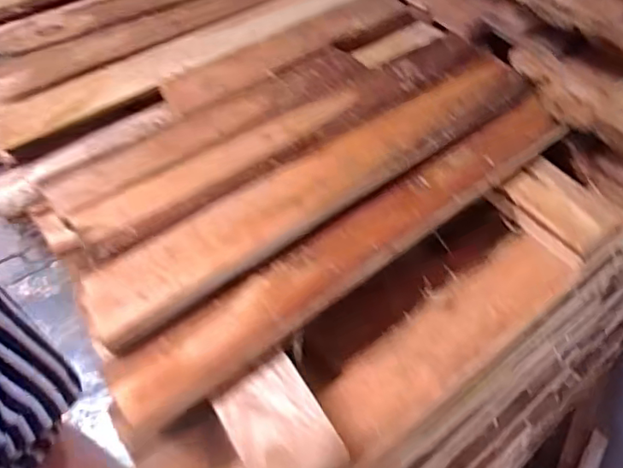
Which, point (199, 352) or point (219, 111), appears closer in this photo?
point (199, 352)

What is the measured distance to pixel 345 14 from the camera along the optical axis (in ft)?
2.189

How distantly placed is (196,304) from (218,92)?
24.4 cm

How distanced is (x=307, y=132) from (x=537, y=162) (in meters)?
0.243

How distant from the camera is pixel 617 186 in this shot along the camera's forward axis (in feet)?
1.785

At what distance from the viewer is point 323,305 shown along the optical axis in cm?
46.4

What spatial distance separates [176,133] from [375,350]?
0.285 m

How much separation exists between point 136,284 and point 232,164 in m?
0.138

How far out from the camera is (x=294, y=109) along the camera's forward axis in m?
0.559

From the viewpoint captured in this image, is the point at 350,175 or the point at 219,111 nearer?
the point at 350,175

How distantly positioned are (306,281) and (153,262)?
4.83 inches

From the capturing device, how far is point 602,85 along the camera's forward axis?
50.4 cm

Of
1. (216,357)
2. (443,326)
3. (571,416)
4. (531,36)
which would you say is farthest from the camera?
(571,416)

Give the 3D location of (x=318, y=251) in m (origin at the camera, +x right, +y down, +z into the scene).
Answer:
(0.008, 0.014, 0.481)

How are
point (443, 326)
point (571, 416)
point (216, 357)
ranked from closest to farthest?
point (216, 357), point (443, 326), point (571, 416)

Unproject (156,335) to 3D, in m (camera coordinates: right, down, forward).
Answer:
(-0.115, 0.075, 0.449)

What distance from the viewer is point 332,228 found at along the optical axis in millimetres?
492

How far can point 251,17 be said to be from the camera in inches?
26.75

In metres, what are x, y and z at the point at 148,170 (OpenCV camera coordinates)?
(-0.145, -0.060, 0.519)

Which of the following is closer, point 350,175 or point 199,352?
point 199,352

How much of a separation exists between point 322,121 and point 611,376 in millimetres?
1706

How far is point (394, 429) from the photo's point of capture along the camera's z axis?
0.456m

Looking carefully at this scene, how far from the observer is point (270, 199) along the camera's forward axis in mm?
492
